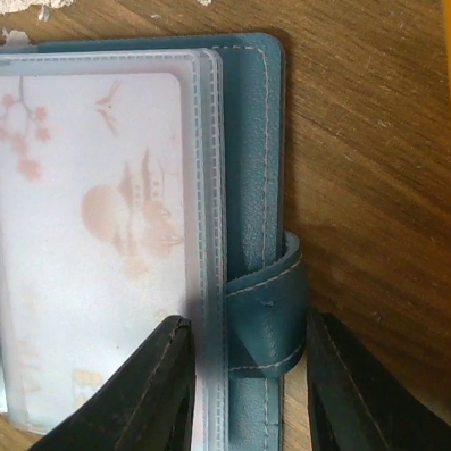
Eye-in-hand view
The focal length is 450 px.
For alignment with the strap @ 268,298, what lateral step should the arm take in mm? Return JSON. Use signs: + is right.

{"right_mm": 3}

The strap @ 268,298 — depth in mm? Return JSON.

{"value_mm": 88}

